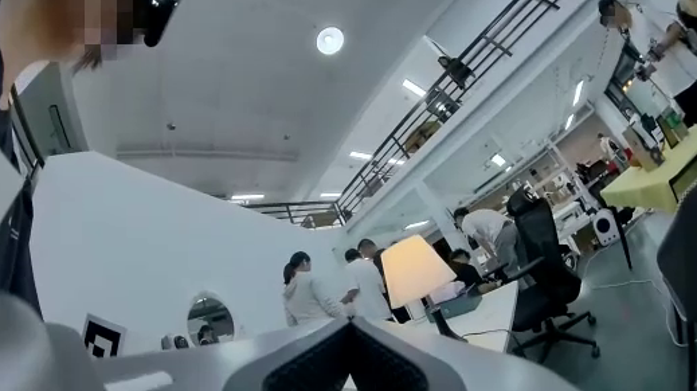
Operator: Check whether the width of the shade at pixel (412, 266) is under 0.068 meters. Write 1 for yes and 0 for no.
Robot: 0
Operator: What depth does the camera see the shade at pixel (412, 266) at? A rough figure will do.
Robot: The estimated depth of the shade at pixel (412, 266) from the camera is 53 centimeters.
